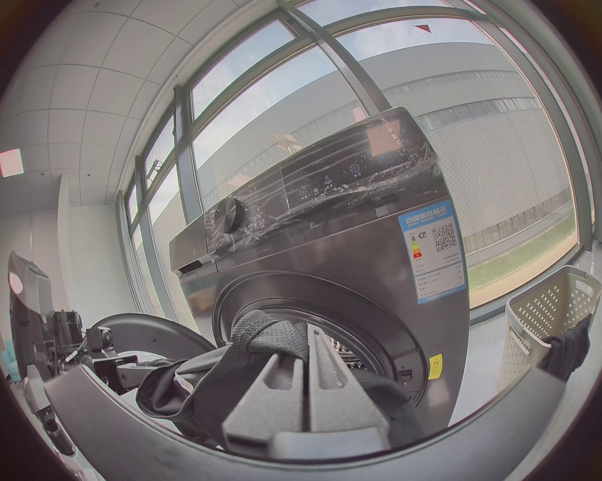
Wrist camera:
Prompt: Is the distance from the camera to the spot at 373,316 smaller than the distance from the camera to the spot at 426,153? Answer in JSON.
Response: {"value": false}

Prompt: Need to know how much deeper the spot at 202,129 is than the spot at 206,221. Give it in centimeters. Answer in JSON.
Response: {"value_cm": 93.5}

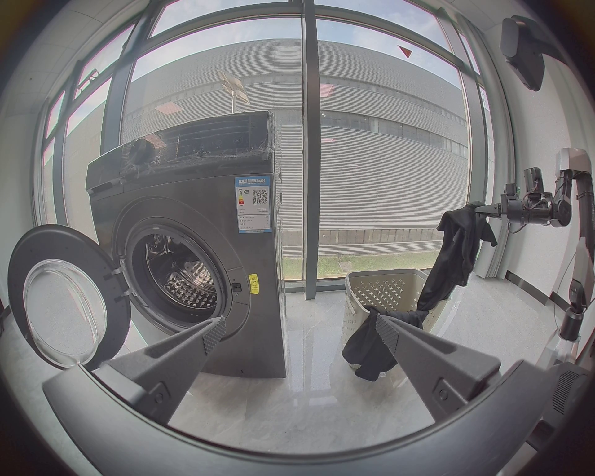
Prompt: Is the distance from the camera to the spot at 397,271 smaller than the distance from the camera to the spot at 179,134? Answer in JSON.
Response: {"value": false}

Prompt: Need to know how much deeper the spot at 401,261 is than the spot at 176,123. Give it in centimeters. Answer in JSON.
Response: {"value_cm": 38.1}

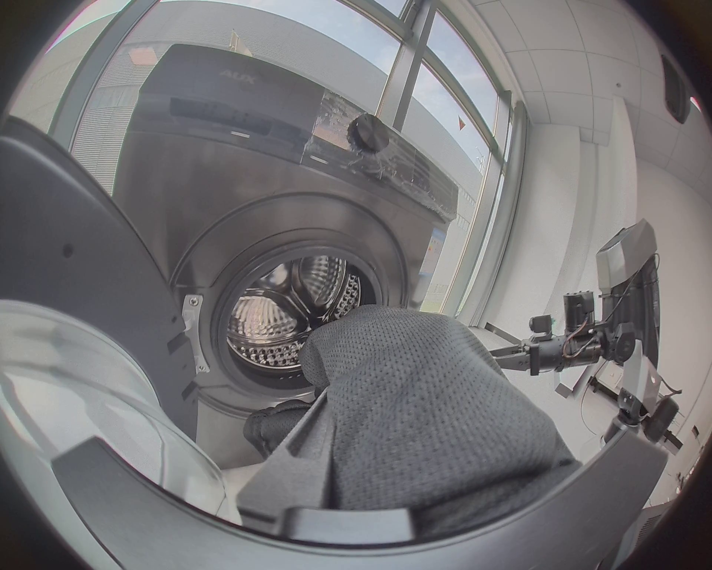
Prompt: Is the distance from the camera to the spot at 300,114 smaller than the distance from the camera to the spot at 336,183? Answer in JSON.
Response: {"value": true}

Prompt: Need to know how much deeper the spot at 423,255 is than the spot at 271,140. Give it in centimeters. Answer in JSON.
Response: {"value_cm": 23.4}

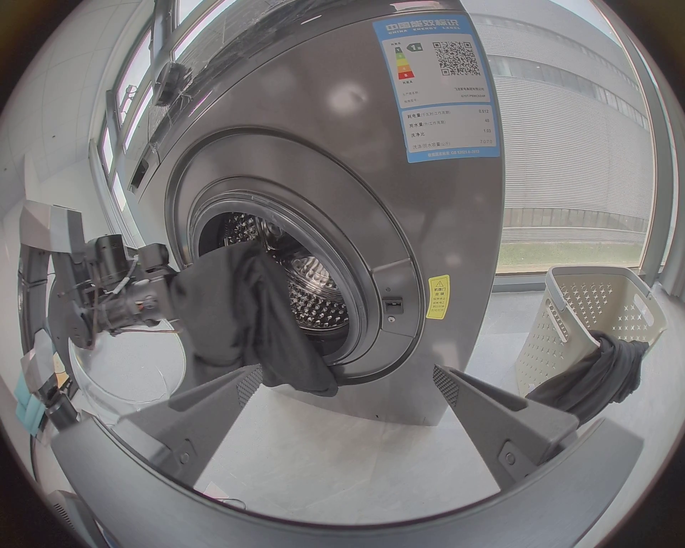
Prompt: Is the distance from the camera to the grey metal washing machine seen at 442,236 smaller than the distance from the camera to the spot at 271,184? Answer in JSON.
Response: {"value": true}

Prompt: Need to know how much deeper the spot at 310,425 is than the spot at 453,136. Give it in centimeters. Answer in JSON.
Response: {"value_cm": 37.8}

